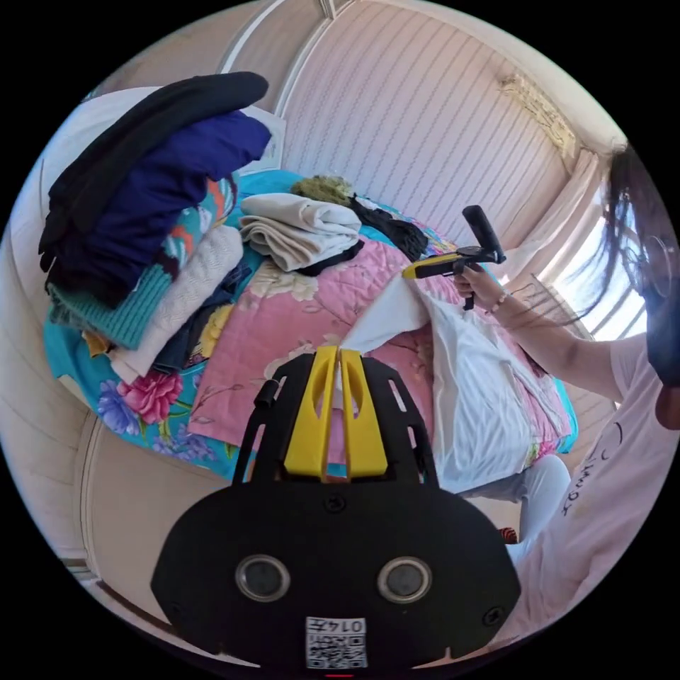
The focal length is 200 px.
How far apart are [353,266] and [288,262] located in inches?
9.08

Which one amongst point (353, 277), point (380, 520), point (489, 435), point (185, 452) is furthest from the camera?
point (353, 277)

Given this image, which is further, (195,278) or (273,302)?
(273,302)

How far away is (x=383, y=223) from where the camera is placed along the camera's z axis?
103.7cm

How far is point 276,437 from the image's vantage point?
68 mm

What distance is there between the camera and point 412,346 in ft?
1.591

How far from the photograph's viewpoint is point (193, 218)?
7.94 inches

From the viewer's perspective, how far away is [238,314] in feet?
1.207

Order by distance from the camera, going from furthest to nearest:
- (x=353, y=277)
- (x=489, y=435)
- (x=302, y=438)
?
(x=353, y=277) → (x=489, y=435) → (x=302, y=438)

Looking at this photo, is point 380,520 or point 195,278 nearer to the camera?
point 380,520

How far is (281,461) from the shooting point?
0.200ft

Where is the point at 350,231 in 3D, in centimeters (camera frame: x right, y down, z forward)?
(2.1, -36.7, 57.9)

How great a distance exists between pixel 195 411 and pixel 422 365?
1.568 feet

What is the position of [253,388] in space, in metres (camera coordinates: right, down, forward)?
(-0.149, 0.070, 0.302)

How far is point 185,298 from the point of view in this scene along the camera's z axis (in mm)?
258

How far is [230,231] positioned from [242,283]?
127 millimetres

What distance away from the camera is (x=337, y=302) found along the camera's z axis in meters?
0.485

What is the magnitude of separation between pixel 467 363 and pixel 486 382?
91 mm

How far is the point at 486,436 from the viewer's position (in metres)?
0.407

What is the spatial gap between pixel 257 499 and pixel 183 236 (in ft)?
1.033

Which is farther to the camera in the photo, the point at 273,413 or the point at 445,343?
the point at 445,343

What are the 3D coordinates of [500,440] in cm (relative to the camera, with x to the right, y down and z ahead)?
(43.3, 26.3, 41.4)

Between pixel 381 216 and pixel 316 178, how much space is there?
549mm
